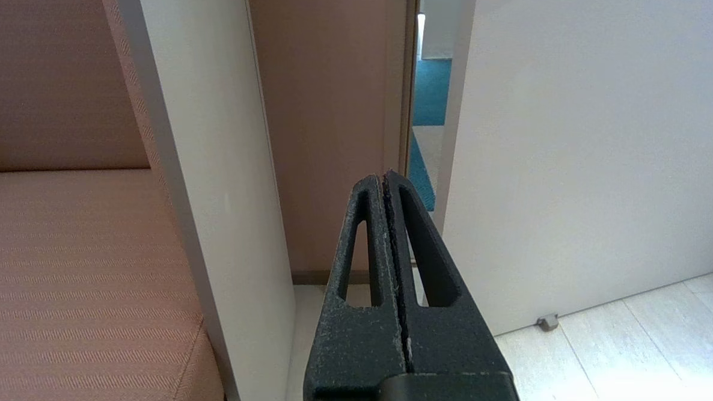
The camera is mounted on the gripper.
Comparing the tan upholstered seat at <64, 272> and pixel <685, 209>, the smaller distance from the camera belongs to the tan upholstered seat at <64, 272>.
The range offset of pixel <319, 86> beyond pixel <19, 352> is 39.2 centimetres.
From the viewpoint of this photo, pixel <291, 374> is 86.6 centimetres away.
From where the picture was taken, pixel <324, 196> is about 95.4 centimetres away.
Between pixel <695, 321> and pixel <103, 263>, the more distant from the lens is pixel <695, 321>.
